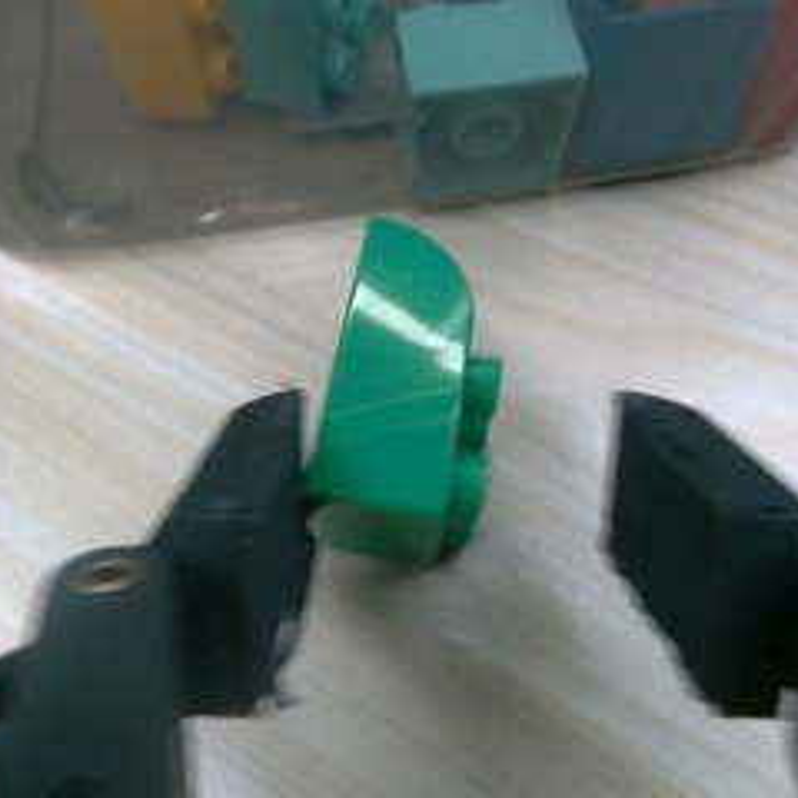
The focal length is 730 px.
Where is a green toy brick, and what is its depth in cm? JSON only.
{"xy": [397, 473], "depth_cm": 8.6}
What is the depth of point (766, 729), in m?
0.113
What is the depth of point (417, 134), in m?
0.135
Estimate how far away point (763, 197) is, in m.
0.158
